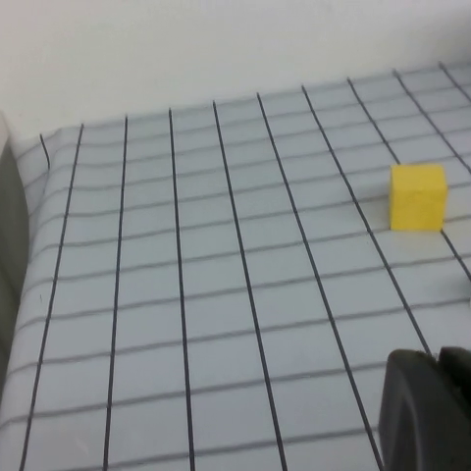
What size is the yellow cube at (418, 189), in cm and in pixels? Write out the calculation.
Physical size ≈ 5.2 cm
Edge pixels: (417, 230), (419, 163)
Size in the image = sqrt((419 - 417)^2 + (230 - 163)^2) = 67 px
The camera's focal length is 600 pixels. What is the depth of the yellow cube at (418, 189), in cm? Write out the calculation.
Depth = focal length * physical size / size in the image = 600 * 5.2 / 67 = 46.6 cm
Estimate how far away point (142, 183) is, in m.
0.584
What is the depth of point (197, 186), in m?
0.567
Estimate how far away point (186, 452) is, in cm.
34.0
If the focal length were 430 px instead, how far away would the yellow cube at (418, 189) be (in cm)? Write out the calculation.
Depth = focal length * physical size / size in the image = 430 * 5.2 / 67 = 33.4 cm
